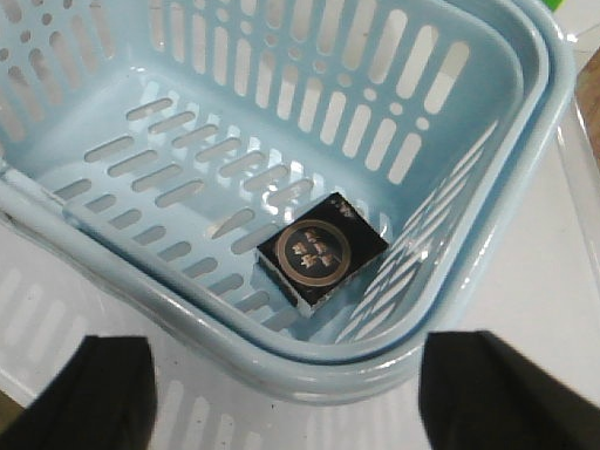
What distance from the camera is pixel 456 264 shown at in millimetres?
216

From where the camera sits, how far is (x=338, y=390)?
0.626ft

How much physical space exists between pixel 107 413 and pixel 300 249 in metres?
0.30

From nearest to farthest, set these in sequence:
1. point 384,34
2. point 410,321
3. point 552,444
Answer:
point 552,444 < point 410,321 < point 384,34

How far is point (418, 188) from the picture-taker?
1.296 feet

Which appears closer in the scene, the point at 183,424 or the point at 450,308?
the point at 450,308

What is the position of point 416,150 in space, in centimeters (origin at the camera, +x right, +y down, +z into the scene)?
(7.5, -4.8, 37.8)

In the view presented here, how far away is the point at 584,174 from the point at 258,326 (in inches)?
14.70

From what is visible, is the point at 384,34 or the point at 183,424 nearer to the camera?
the point at 384,34

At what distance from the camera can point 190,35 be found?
0.42m

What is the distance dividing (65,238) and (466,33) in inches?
8.69

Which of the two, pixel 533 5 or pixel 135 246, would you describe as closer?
pixel 135 246

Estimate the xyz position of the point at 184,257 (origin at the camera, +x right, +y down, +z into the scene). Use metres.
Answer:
(-0.080, 0.022, 0.395)

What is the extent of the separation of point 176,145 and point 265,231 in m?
0.10

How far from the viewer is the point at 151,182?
1.371 feet

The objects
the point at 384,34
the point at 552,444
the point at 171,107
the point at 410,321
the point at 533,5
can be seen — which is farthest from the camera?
the point at 171,107

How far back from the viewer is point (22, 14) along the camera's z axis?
34.8 cm

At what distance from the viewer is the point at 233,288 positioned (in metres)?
0.39

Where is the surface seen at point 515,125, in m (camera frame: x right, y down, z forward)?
(0.091, -0.042, 0.251)

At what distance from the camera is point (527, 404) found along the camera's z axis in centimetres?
8.9

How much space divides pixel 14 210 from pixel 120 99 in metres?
0.25

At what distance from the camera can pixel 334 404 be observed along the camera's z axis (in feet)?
0.64

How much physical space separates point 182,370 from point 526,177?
0.787 feet
